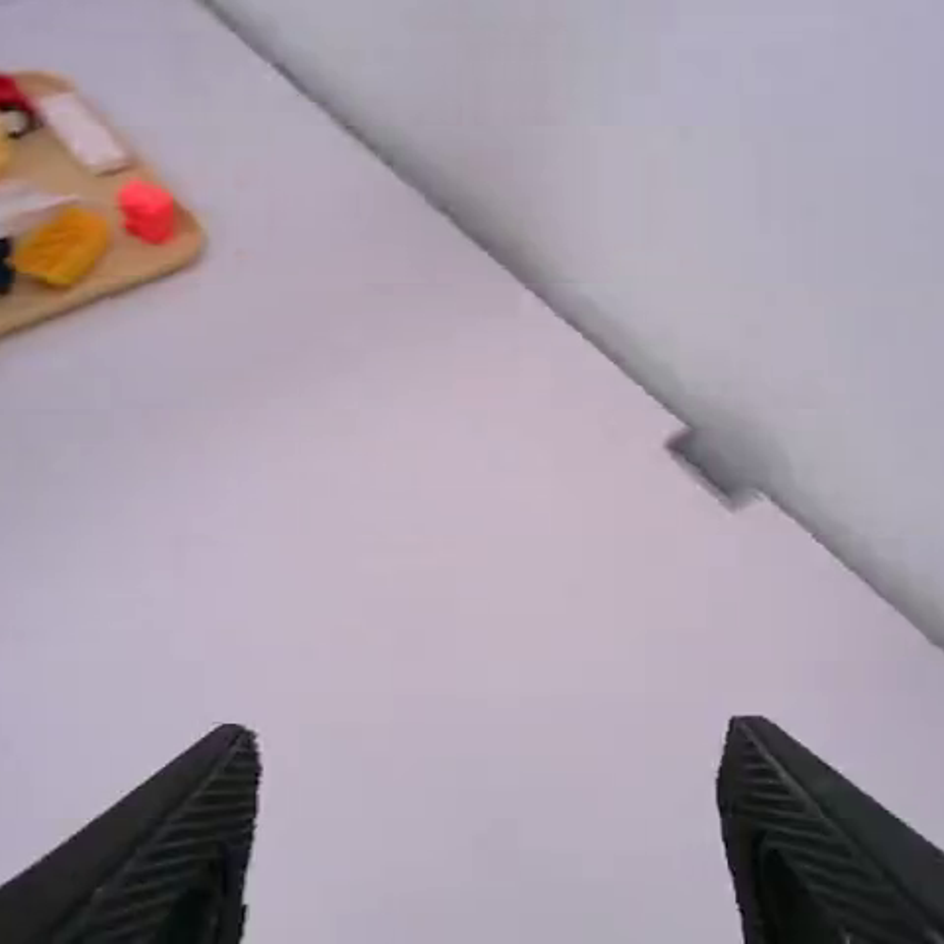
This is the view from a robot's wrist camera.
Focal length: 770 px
### Looking at the gripper camera image, is the yellow block at 58,254 wider than 90 mm?
No.

### Determine whether the yellow block at 58,254 must move left or right to become horizontally centred in the image.
Right.

